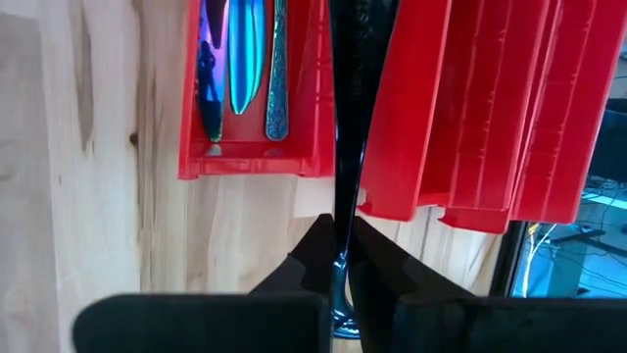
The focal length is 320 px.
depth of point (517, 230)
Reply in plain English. Looking through the camera, point (517, 230) is about 16.5 inches away.
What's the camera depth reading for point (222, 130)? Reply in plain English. Measured from the camera, point (222, 130) is 9.8 inches away.
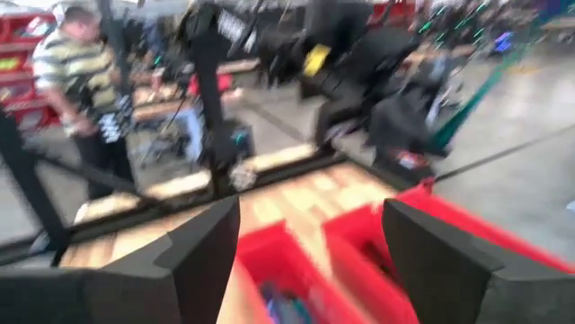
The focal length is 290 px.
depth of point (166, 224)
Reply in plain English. Looking through the camera, point (166, 224) is about 26.4 inches away.
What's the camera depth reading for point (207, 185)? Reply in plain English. Measured from the camera, point (207, 185) is 31.2 inches away.
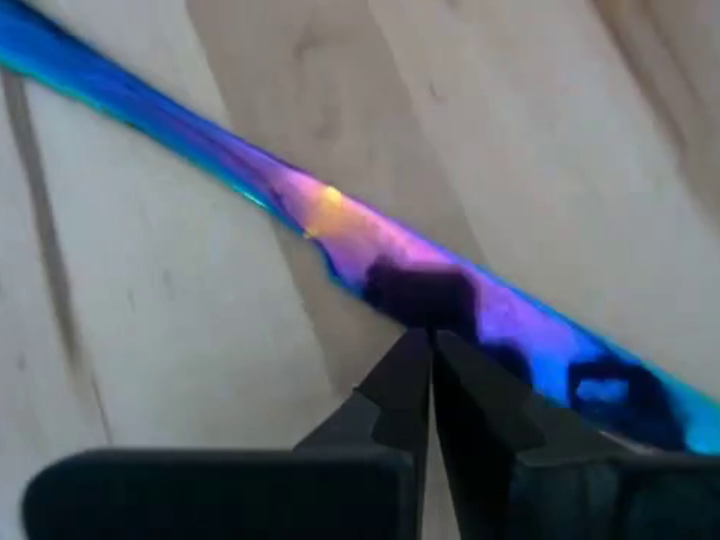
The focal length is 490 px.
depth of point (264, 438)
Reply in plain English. Looking through the camera, point (264, 438) is about 4.5 inches away.
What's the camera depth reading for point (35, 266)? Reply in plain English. Measured from the camera, point (35, 266) is 4.9 inches away.
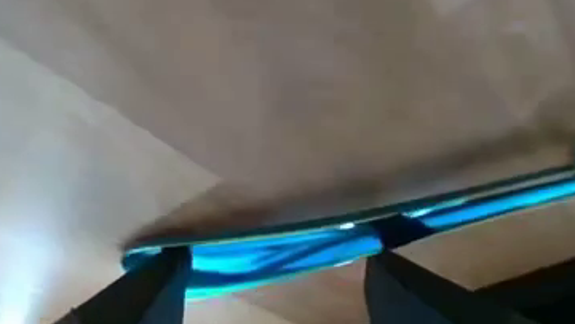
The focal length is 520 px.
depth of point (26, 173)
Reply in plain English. Looking through the camera, point (26, 173) is about 3.3 inches away.
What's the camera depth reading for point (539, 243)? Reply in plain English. Measured from the camera, point (539, 243) is 4.7 inches away.
